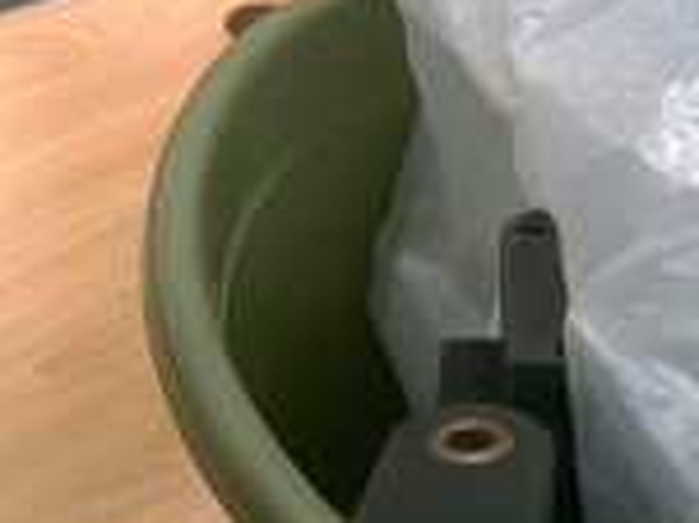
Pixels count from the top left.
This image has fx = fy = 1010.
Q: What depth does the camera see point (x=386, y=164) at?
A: 25.4 cm
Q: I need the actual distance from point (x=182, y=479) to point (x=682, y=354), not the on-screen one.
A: 30.1 cm
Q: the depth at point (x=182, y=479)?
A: 36.6 cm
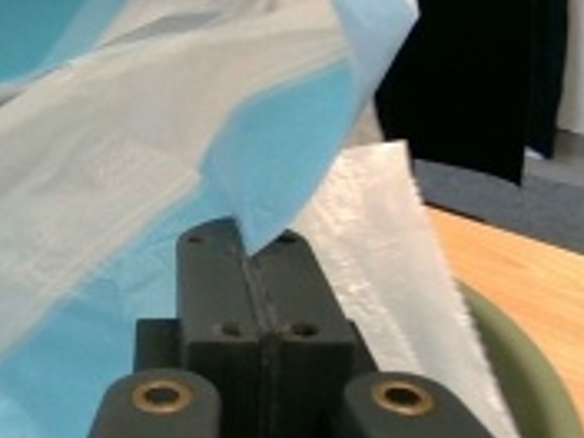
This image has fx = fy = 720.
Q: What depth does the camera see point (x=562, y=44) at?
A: 190.7 cm
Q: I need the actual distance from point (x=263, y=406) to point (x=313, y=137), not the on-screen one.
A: 5.4 cm
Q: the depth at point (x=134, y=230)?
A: 13.1 cm
